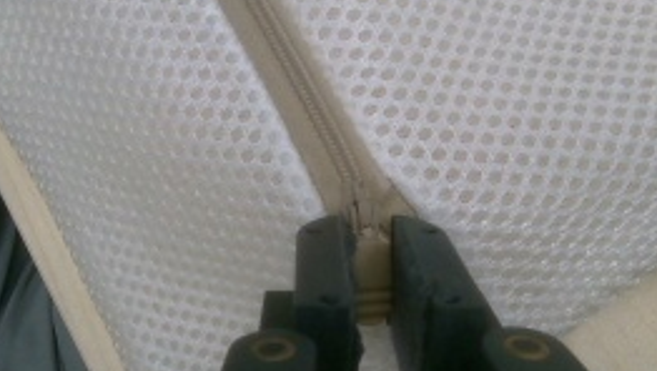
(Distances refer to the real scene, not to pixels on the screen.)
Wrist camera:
distance pixel (23, 256) to pixel (204, 194): 17 centimeters
depth of pixel (23, 256): 24 centimeters
pixel (565, 206) depth from viewpoint: 12 centimeters
